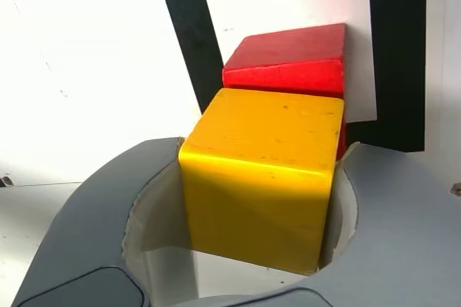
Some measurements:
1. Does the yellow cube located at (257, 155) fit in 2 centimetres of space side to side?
No
